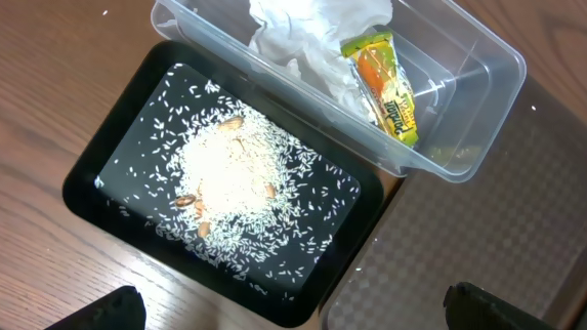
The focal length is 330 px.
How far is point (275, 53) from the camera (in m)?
0.325
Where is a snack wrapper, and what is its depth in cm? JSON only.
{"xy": [368, 51], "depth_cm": 32.9}
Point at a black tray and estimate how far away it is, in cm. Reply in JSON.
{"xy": [101, 205], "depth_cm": 33.6}
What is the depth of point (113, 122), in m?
0.328
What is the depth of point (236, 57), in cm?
30.6
